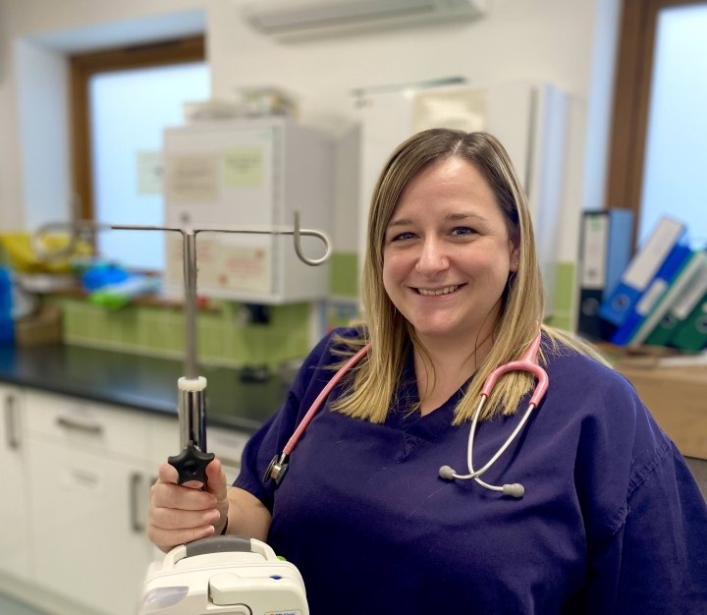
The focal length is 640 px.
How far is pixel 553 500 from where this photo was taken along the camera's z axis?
83 cm

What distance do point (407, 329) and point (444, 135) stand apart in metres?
0.33

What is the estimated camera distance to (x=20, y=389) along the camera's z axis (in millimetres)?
2285

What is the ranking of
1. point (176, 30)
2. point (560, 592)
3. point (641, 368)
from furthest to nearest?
point (176, 30) > point (641, 368) > point (560, 592)

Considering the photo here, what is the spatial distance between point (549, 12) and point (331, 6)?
2.12 feet

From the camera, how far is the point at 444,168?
0.94 meters

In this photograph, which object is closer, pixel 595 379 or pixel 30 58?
pixel 595 379

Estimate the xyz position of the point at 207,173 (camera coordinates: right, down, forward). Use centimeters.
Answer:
(-49, -45, 218)

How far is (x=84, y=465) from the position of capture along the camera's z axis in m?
2.17

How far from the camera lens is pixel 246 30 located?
7.83 feet

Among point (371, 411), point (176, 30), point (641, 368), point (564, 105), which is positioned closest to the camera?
point (371, 411)

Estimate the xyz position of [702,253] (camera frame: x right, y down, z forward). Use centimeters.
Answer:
(91, -14, 168)

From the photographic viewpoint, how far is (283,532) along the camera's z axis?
1003 mm

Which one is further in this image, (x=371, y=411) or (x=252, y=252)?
(x=252, y=252)

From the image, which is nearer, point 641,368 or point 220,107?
point 641,368

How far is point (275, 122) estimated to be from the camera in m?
2.03

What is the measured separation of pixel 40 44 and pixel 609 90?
2.63m

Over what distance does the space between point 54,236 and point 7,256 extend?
25 cm

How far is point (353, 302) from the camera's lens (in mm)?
2260

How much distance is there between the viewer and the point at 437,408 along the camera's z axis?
0.97 meters

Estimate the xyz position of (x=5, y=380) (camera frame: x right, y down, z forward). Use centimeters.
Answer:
(-124, 26, 230)

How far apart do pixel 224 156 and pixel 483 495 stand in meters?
1.60

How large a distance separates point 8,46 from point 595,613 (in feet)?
11.1
